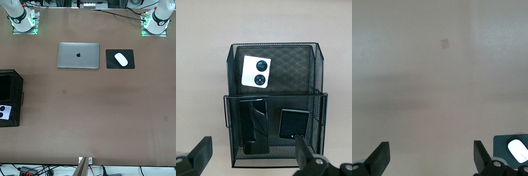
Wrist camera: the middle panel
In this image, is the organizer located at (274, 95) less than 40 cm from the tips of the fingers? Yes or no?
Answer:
Yes.
